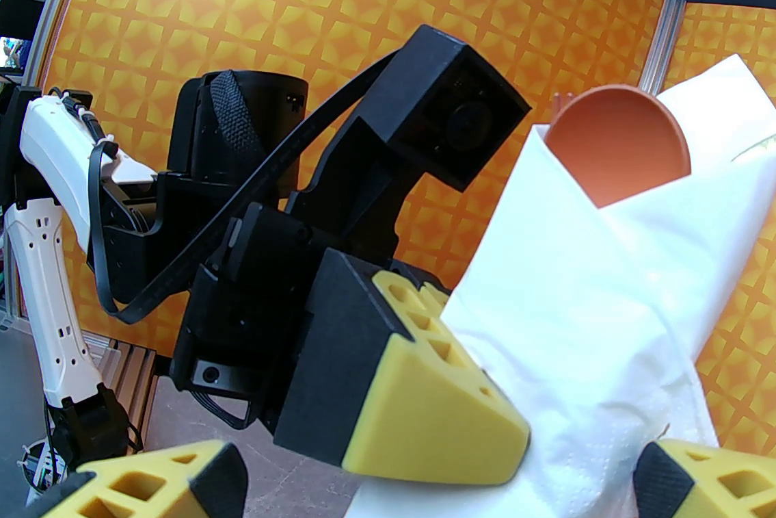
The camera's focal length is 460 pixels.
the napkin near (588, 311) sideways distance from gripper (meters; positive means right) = 0.03
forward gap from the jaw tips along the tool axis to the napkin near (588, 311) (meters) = 0.02
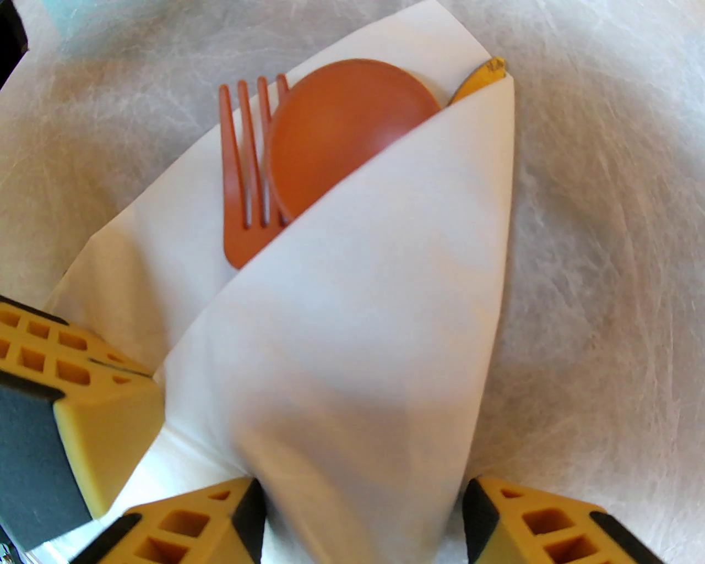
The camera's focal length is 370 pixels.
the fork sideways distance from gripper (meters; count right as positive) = -0.03
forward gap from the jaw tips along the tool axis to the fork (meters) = 0.03
